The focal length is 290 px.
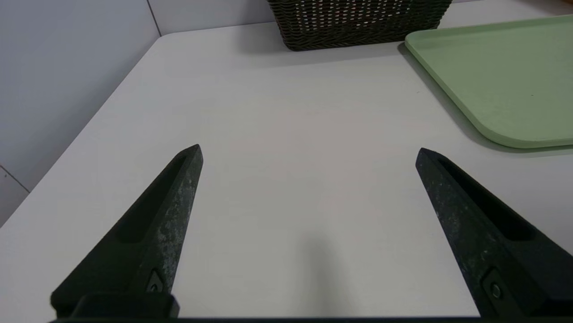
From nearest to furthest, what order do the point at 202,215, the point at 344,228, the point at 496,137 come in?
the point at 344,228, the point at 202,215, the point at 496,137

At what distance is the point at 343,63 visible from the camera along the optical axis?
1.323ft

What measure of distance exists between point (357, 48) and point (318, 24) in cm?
7.1

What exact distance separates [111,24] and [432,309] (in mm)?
534

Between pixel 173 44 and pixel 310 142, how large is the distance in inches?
15.70

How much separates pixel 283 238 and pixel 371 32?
35.9 cm

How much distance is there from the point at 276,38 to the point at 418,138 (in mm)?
333

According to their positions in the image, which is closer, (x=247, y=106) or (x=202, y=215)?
(x=202, y=215)

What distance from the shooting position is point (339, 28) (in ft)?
1.38

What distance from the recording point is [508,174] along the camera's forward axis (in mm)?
227

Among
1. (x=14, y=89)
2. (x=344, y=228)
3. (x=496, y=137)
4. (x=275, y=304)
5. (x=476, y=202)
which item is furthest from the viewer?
(x=14, y=89)

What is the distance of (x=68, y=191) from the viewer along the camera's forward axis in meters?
0.26

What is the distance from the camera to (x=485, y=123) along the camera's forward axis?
27.3 centimetres

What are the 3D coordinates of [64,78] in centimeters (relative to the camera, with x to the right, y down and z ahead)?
(-27.1, -10.4, 34.9)

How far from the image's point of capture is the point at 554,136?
0.25 m

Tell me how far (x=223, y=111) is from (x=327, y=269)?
0.742 feet

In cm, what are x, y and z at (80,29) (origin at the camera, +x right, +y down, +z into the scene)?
(-27.2, -17.7, 37.8)

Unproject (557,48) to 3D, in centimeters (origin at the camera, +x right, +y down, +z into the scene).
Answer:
(34.9, -14.7, 36.9)

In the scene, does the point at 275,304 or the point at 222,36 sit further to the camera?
the point at 222,36

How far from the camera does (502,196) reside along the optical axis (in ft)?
0.70

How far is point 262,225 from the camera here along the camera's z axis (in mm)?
216

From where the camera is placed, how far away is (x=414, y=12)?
0.40 meters

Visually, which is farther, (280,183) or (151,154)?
(151,154)
